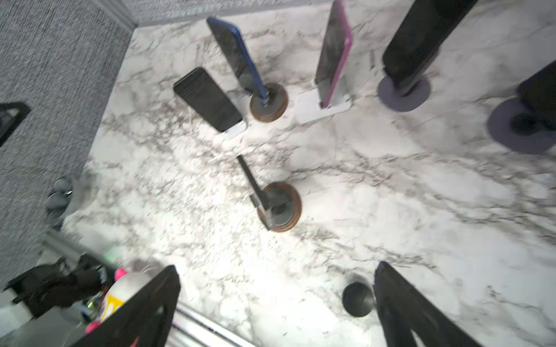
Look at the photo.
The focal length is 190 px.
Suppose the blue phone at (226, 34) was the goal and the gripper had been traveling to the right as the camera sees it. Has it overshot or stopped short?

overshot

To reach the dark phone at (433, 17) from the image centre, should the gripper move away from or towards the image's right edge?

towards

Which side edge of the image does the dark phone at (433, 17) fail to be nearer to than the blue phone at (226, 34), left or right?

left

